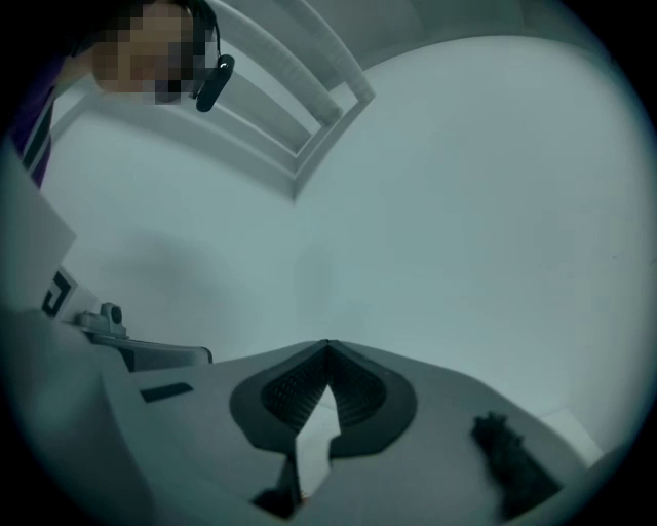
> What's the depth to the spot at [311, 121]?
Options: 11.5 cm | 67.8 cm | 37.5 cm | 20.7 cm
67.8 cm
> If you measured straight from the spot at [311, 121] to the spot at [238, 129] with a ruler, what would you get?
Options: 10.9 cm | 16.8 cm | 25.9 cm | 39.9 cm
39.9 cm
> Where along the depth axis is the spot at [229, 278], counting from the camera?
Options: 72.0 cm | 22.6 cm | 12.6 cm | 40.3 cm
40.3 cm
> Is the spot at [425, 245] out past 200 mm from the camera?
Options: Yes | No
Yes
